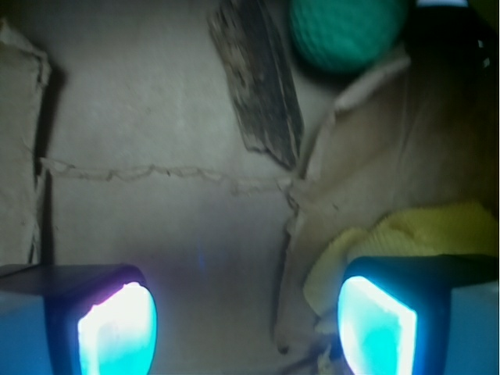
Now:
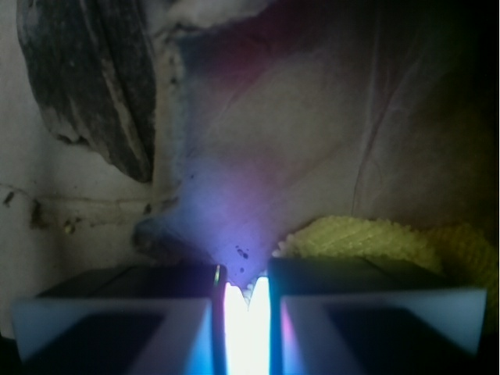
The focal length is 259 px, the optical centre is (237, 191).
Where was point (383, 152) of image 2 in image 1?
[412, 148]
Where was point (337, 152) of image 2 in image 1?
[387, 149]
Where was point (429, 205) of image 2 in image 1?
[439, 177]
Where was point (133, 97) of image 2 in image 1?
[294, 129]
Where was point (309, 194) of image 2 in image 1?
[371, 173]
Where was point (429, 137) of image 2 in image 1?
[438, 139]
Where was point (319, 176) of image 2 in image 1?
[376, 163]
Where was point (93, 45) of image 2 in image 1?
[283, 108]
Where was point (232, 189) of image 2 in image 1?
[333, 171]
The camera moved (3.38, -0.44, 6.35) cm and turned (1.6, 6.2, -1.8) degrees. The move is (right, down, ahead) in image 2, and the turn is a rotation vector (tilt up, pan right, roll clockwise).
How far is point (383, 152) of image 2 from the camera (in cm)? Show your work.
Same point in image 1: (412, 148)
Lens distortion: too large to triangulate
Depth by eye ≈ 6.9 cm
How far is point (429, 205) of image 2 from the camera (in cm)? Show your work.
Same point in image 1: (439, 177)
Lens distortion: too large to triangulate
Depth by eye ≈ 7.0 cm
